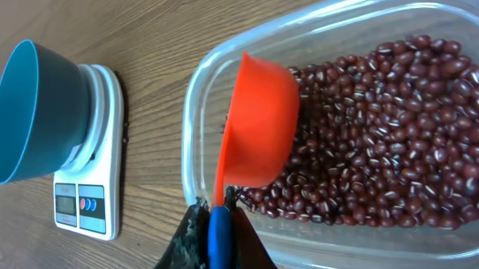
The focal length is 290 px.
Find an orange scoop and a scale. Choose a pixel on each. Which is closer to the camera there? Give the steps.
Orange scoop: at (265, 100), depth ~ 11.5 cm
Scale: at (87, 177), depth ~ 35.5 cm
Compare the depths: 11.5 < 35.5
Closer to the camera: orange scoop
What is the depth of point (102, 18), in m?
0.45
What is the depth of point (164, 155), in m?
0.30
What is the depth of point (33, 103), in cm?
40.4
